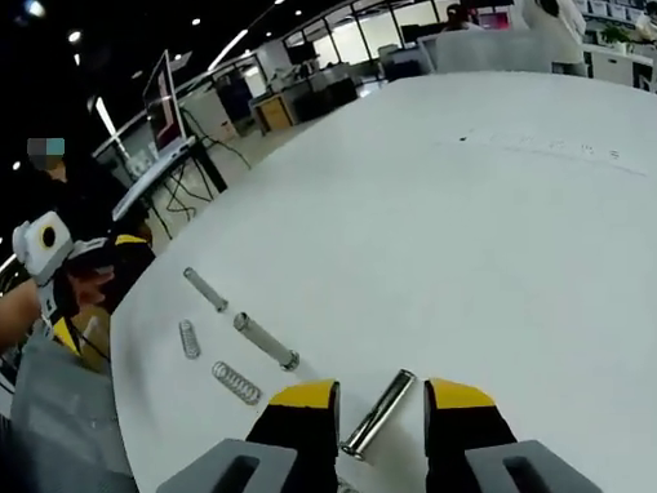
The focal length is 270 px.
Depth comparison of pixel (x=182, y=314) and pixel (x=416, y=430): the farther is pixel (x=182, y=314).
The depth at the end pin located at (x=374, y=425) is 123 millimeters.
The distance between the lens and pixel (x=500, y=362) is 121 millimeters.
Between pixel (x=454, y=369) and pixel (x=582, y=169), the object deeper in the scene is pixel (x=582, y=169).
From the lens, pixel (x=311, y=180) is about 425 millimeters away.
The camera is separated from pixel (x=189, y=261) by 421 millimeters.
